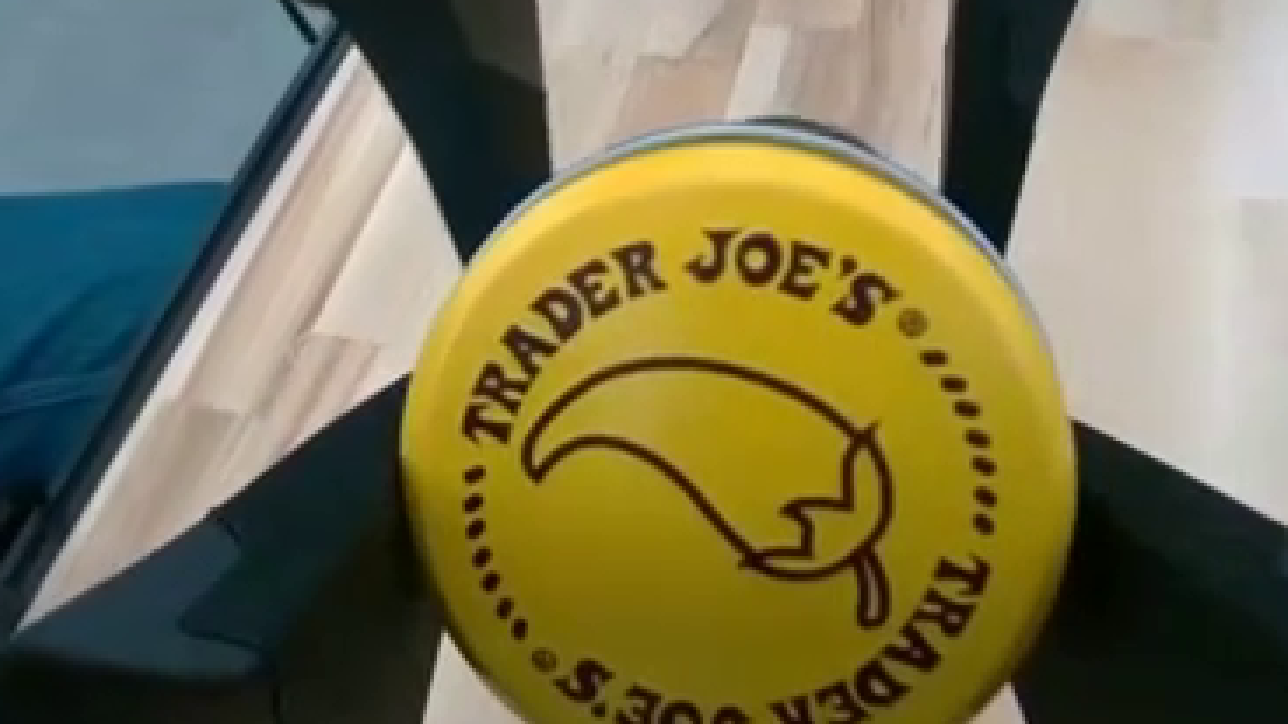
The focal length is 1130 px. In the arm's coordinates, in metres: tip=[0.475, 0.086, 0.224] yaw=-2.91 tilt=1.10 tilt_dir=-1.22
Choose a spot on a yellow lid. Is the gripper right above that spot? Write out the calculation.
Yellow lid: at (740, 431)
Spot straight below the gripper: (720, 430)
Offset right in the image: about 0.004 m
Offset up in the image: about -0.017 m
Image right, in the arm's axes = (cos(yaw), sin(yaw)) = (cos(-2.91), sin(-2.91)) = (-0.973, -0.230)
Image up, in the arm's axes = (-sin(yaw), cos(yaw)) = (0.230, -0.973)
Move = offset right * image right + offset up * image up = 0.004 * (-0.973, -0.230) + (-0.017) * (0.230, -0.973) = (-0.008, 0.016) m
Target = tip + move = (0.475, 0.086) + (-0.008, 0.016) = (0.467, 0.102) m
Length of the move = sqrt((-0.008)^2 + 0.016^2) = 0.018 m
Lined up (within 0.02 m)? 0.018 < 0.02, so yes
